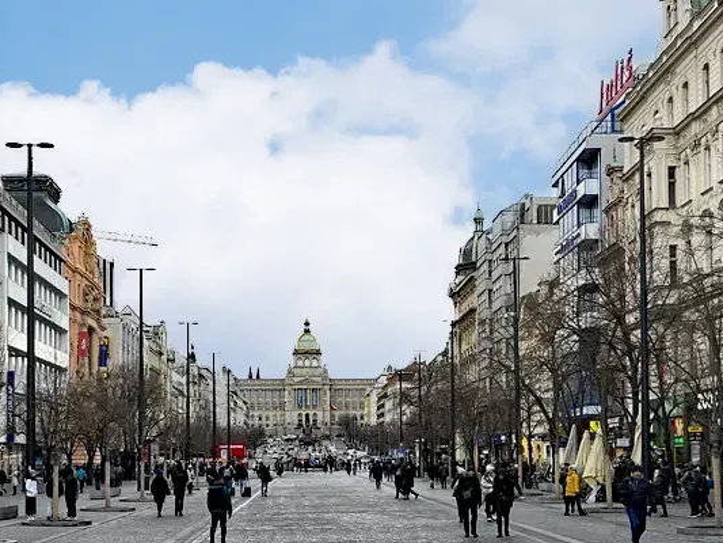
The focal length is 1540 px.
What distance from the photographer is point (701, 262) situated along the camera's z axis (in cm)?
6285

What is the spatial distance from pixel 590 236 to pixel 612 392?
22.9 metres

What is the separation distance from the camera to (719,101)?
6033 cm

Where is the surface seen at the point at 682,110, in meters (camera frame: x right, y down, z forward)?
(13.68, -6.83, 65.99)

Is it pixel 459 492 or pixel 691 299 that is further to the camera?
pixel 691 299

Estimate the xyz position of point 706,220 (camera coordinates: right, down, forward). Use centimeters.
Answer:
(1218, -179, 5468)

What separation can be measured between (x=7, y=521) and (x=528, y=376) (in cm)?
3555

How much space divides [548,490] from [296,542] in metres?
38.2

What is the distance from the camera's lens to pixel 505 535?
30.3 m

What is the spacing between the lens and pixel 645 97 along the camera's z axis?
73.9 metres

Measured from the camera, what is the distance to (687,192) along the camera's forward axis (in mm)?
65803

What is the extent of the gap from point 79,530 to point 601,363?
25541mm

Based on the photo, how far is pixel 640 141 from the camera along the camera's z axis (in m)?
48.6

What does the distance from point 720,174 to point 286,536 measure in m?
34.2

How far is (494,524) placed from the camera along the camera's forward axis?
119 feet

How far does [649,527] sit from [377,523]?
22.5 feet

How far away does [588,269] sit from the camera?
52900 mm

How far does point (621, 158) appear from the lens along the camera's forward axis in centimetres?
7883

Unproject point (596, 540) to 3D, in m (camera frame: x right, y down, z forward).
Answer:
(4.49, 5.15, 29.33)
